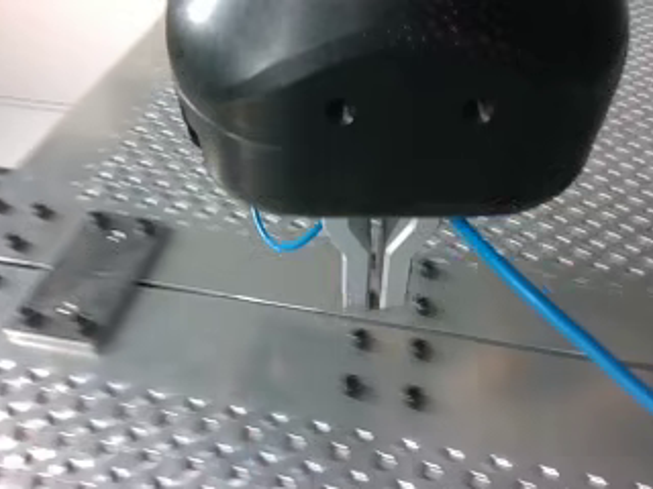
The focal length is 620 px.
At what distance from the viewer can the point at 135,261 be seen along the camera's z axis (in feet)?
1.173

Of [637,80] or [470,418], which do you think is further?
[637,80]

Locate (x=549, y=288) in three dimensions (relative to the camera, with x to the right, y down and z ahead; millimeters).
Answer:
(127, 25, 351)

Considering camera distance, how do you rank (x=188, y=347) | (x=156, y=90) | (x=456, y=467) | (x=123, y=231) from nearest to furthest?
(x=456, y=467) < (x=188, y=347) < (x=123, y=231) < (x=156, y=90)

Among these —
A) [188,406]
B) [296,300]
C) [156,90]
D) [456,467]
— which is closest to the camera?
[456,467]

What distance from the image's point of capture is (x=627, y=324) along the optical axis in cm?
33.1

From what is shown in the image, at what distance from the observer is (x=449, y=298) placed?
344 millimetres

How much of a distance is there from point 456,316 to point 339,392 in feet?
0.265

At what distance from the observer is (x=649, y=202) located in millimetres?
410

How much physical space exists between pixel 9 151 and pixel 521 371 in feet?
5.400

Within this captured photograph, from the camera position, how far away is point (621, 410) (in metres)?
0.291

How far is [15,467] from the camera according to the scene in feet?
0.869

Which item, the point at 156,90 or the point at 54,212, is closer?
the point at 54,212

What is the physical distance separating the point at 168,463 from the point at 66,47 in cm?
162.6

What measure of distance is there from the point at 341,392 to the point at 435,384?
1.82 inches

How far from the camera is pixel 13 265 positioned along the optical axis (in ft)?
1.176

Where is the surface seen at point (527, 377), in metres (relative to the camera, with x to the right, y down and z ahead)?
(0.099, 0.066, 0.304)

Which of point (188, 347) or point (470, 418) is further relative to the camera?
point (188, 347)

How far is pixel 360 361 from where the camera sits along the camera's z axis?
31.0cm

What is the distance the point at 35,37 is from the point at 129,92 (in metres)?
1.345

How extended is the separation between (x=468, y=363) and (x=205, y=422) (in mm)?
132

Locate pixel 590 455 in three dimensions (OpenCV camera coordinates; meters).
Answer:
(0.117, 0.094, 0.273)

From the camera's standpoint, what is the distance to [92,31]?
1.595 metres
